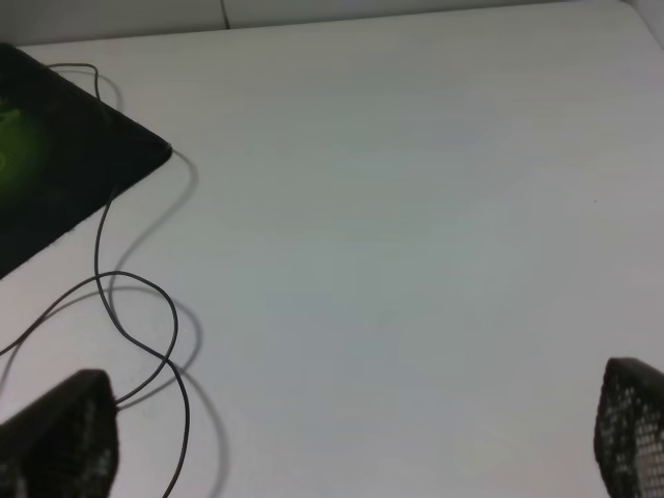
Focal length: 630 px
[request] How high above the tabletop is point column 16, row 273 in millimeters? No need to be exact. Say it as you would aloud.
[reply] zero millimetres
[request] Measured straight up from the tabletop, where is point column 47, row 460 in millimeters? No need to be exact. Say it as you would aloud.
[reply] two hundred eighty millimetres
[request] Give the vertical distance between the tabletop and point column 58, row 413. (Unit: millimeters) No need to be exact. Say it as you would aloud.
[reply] two hundred eighty millimetres
